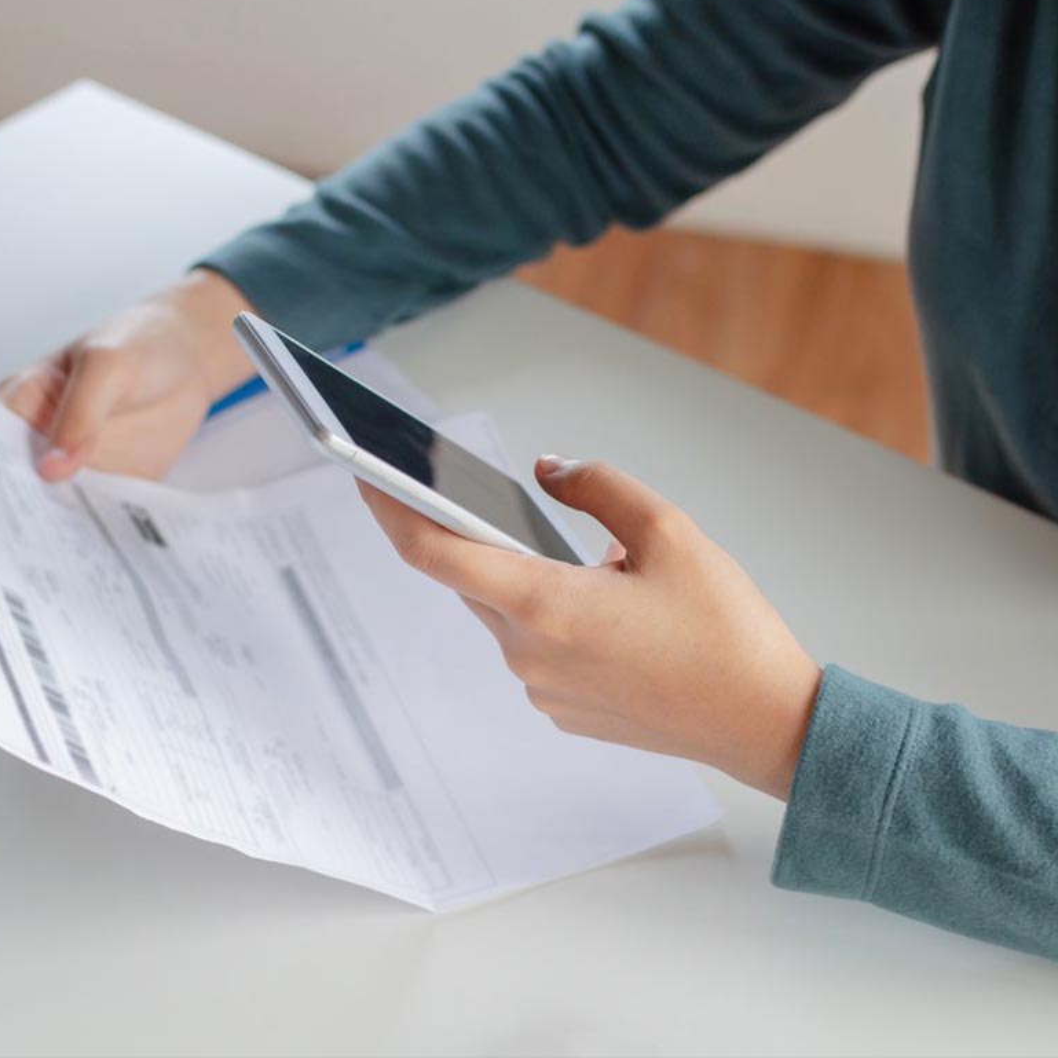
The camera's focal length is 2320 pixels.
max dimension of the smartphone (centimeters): 13.2
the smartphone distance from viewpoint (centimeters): 73.0
